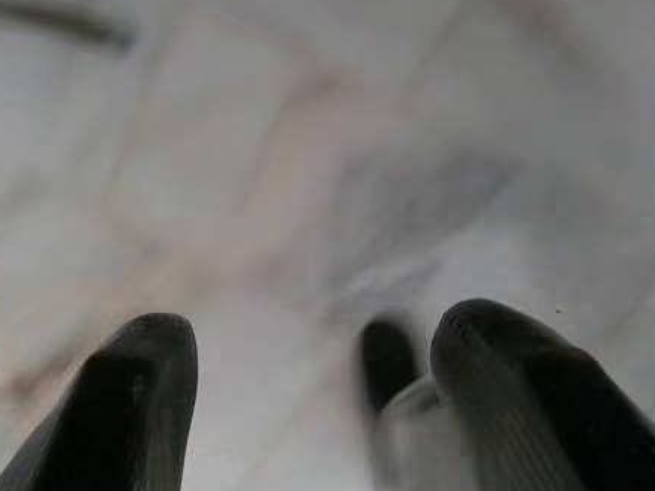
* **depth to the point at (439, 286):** 67.1 centimetres.
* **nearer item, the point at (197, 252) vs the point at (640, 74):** The point at (197, 252).
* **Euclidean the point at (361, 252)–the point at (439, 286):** 9.2 centimetres.
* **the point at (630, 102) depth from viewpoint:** 81.6 centimetres.
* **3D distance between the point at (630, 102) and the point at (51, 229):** 73.9 centimetres.
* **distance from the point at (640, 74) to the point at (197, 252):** 60.5 centimetres.
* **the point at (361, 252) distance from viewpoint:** 67.7 centimetres.
